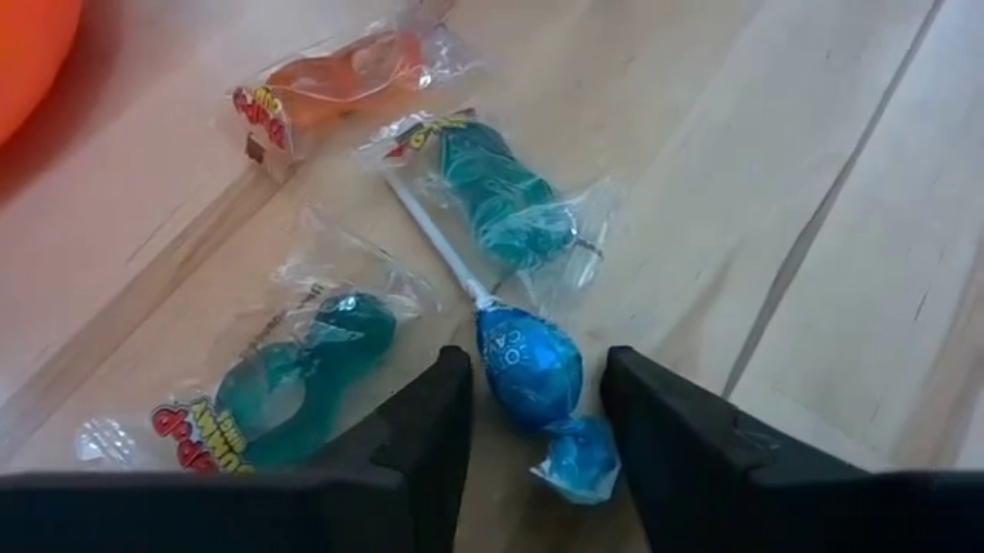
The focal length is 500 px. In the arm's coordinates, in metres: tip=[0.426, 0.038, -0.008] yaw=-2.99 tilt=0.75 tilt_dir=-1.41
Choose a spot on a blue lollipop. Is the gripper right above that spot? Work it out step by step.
Blue lollipop: at (528, 369)
Going straight down, the gripper lands at: (542, 368)
Gap right in the image ≈ -0.004 m
Gap up in the image ≈ -0.004 m
Image right, in the arm's axes = (cos(yaw), sin(yaw)) = (cos(-2.99), sin(-2.99)) = (-0.989, -0.151)
Image up, in the arm's axes = (-sin(yaw), cos(yaw)) = (0.151, -0.989)
Move = gap right × image right + gap up × image up = -0.004 × (-0.989, -0.151) + (-0.004) × (0.151, -0.989) = (0.003, 0.005) m
Target = tip + move = (0.426, 0.038) + (0.003, 0.005) = (0.429, 0.043) m
Length of the move = √(0.003² + 0.005²) = 0.006 m
Lined up (within 0.02 m)? 0.006 < 0.02, so yes
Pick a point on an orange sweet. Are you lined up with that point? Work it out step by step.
Orange sweet: at (332, 77)
Going straight down, the gripper lands at: (542, 368)
Gap right in the image ≈ -0.057 m
Gap up in the image ≈ 0.083 m
Image right, in the arm's axes = (cos(yaw), sin(yaw)) = (cos(-2.99), sin(-2.99)) = (-0.989, -0.151)
Image up, in the arm's axes = (-sin(yaw), cos(yaw)) = (0.151, -0.989)
Move = gap right × image right + gap up × image up = -0.057 × (-0.989, -0.151) + 0.083 × (0.151, -0.989) = (0.069, -0.073) m
Target = tip + move = (0.426, 0.038) + (0.069, -0.073) = (0.495, -0.035) m
Length of the move = √(0.069² + (-0.073)²) = 0.100 m
Lined up (within 0.02 m)? 0.100 ≥ 0.02, so no
